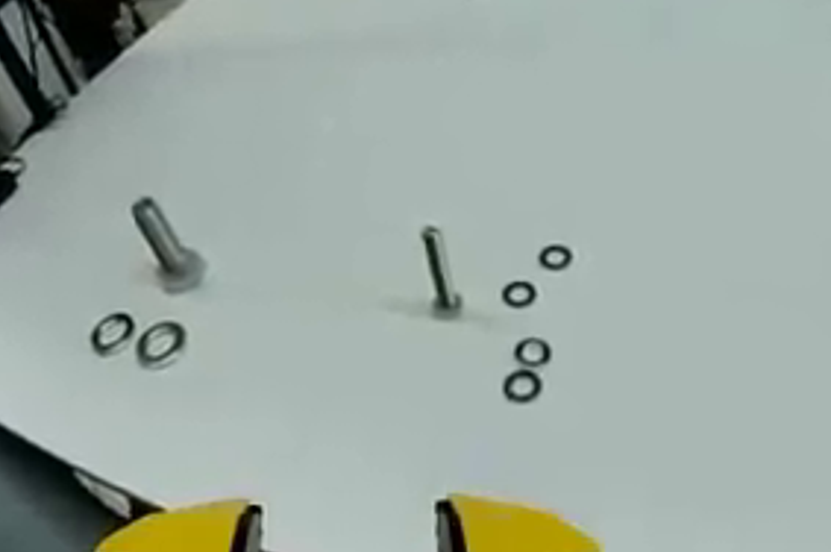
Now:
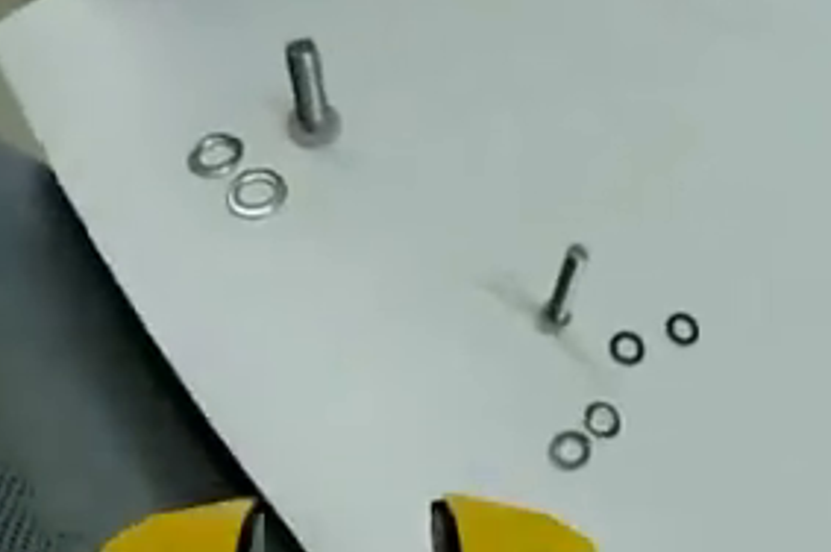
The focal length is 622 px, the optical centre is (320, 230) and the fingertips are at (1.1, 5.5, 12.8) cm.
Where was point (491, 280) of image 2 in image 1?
[383, 304]
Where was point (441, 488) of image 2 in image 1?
[441, 489]
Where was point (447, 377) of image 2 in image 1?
[386, 390]
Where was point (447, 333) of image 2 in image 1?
[368, 360]
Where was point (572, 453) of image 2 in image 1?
[524, 387]
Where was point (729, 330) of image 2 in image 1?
[601, 240]
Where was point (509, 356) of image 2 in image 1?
[427, 349]
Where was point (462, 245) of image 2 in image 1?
[345, 293]
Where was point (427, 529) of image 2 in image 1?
[434, 526]
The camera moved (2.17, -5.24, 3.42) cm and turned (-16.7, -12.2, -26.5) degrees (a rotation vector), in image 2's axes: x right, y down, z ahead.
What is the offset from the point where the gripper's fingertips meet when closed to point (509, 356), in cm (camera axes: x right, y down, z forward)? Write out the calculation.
Match in image 1: (427, 349)
Lens distortion: small
With the camera's turn undone = (427, 349) rotated by (16.7, 12.2, 26.5) degrees = (536, 241)
Parallax in y = 241 - 356 = -115 px
Pixels from centre = 241 - 230 = 11 px
Depth = (focal length · move down - pixels from centre · move ahead) / parallax = (622 · (-5.24) - 11 · 3.42) / (-115) = (-3259.28 - 37.62) / (-115) = -3296.9 / (-115) = 28.7 cm
Right of the camera ≈ 9.2 cm
Down from the camera ≈ 6.1 cm
Offset = (right, down, depth) - fingertips = (9.2, 6.1, 28.7) - (1.1, 5.5, 12.8) = (8.1, 0.6, 15.9) cm
Is that point where the fingertips would close? no
